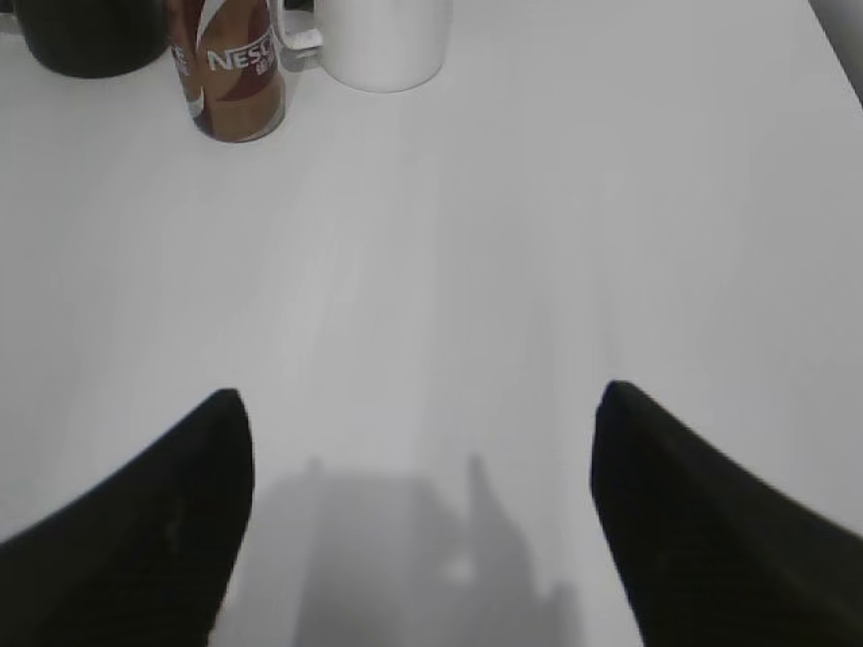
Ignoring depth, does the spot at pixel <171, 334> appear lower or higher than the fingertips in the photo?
higher
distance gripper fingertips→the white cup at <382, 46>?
32.9 centimetres
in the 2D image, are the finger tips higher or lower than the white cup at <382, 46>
lower
